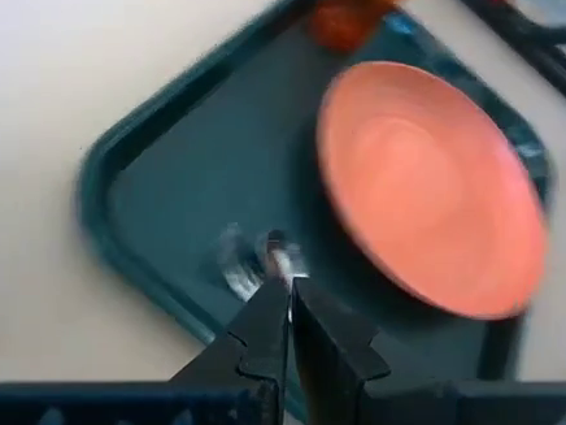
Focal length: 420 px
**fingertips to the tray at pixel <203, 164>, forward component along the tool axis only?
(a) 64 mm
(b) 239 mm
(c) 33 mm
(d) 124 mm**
(b) 239 mm

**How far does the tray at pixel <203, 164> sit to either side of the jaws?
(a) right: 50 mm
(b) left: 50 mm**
(b) left: 50 mm

